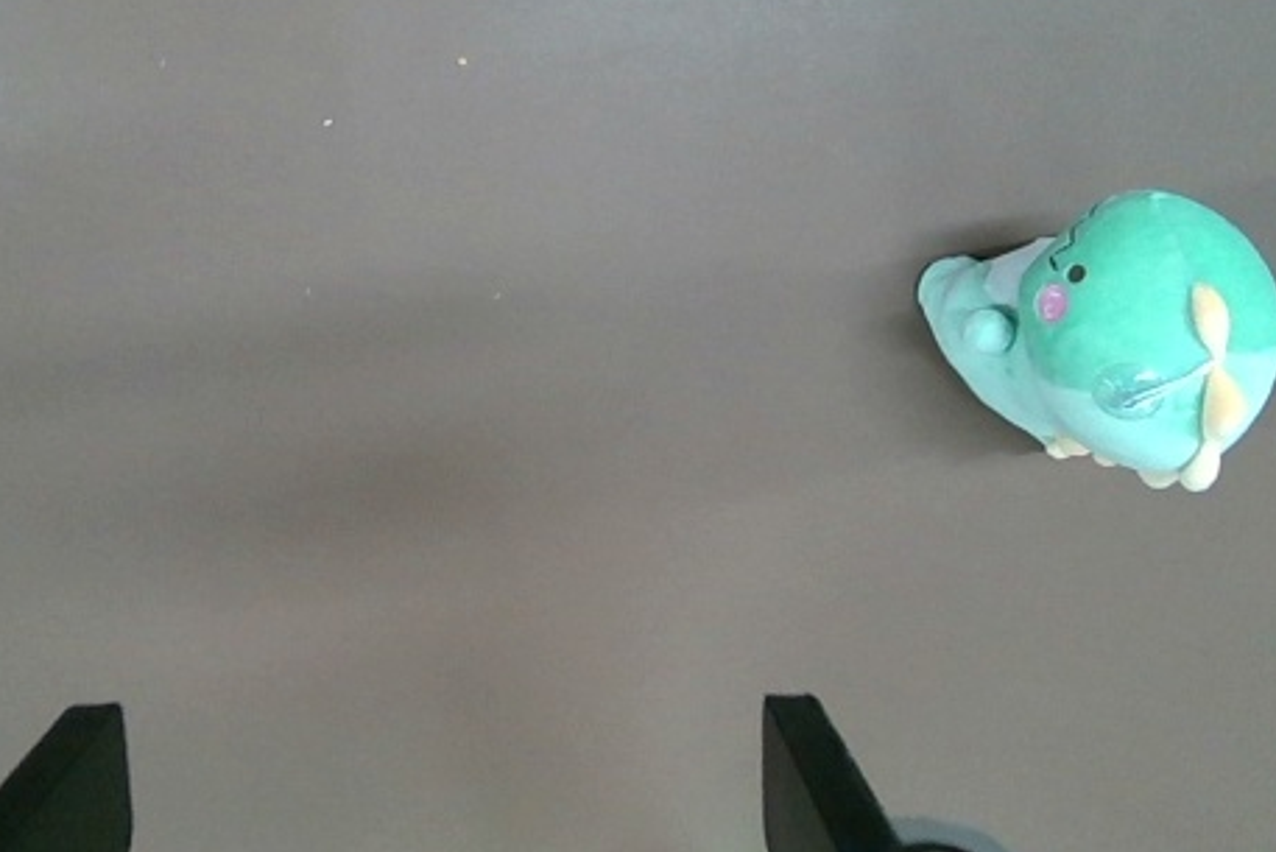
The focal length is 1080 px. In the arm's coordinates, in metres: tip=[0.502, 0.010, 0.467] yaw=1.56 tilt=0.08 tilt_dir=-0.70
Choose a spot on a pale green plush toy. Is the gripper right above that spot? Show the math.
Pale green plush toy: at (1129, 336)
Spot straight below the gripper: (530, 286)
Gap right in the image: about 0.256 m
Gap up in the image: about 0.001 m
Image right, in the arm's axes = (cos(yaw), sin(yaw)) = (cos(1.56), sin(1.56)) = (0.011, 1.000)
Image up, in the arm's axes = (-sin(yaw), cos(yaw)) = (-1.000, 0.011)
Move = gap right * image right + gap up * image up = 0.256 * (0.011, 1.000) + 0.001 * (-1.000, 0.011) = (0.002, 0.256) m
Goal = tip + move = (0.502, 0.010) + (0.002, 0.256) = (0.504, 0.266) m
Distance to move = sqrt(0.002^2 + 0.256^2) = 0.256 m
Lined up (within 0.02 m)? 0.256 >= 0.02, so no
